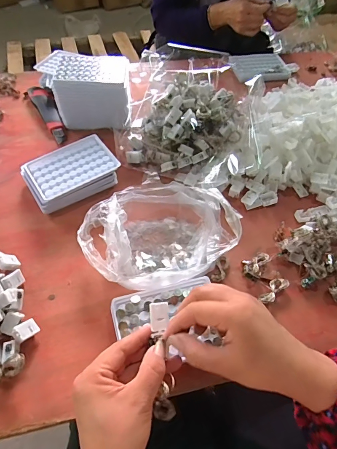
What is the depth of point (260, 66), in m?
0.767
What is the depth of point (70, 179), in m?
0.518
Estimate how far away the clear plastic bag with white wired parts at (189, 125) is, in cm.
55.7
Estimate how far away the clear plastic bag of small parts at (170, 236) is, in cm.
46.2
